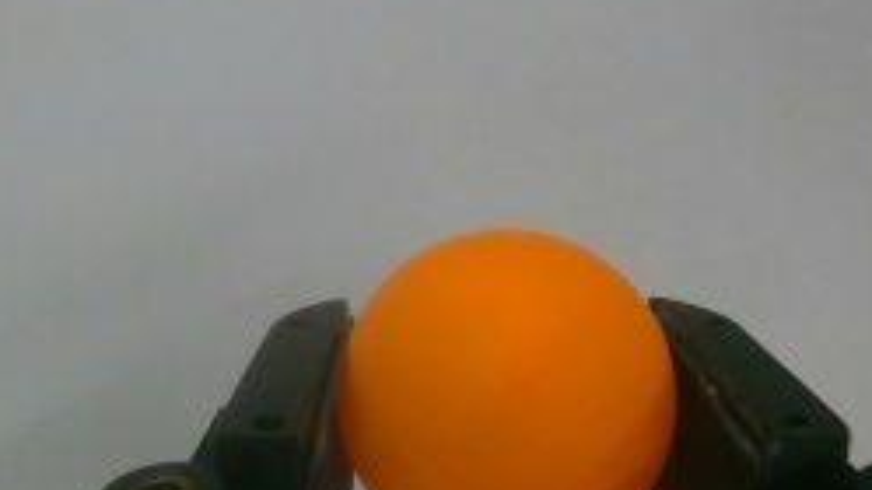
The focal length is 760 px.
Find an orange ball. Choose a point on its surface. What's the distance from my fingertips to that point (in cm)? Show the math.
Where the fingertips would meet: at (489, 365), depth ≈ 11.4 cm
Orange ball: at (509, 383), depth ≈ 6.8 cm
Ahead = object depth − fingertip depth = 6.8 − 11.4 = -4.6 cm
Right of the fingertips ≈ -0.2 cm
Down from the fingertips ≈ -0.1 cm
Total distance = √(ahead² + right² + down²) = √((-4.6)² + (-0.2)² + (-0.1)²) = 4.6 cm
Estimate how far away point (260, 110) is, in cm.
23.7
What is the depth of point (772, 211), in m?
0.246
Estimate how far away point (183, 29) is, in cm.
25.4
